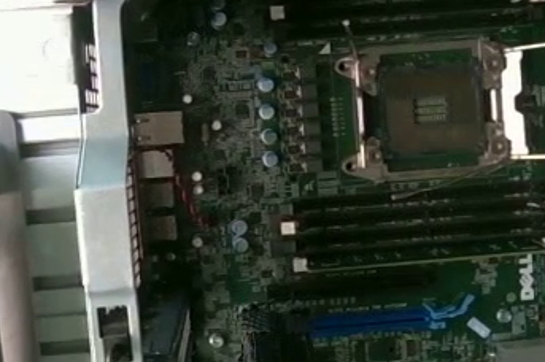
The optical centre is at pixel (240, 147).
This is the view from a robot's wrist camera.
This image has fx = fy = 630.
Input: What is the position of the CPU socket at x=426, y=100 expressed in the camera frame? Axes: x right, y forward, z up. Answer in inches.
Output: (4.1, 13.7, 1.0)
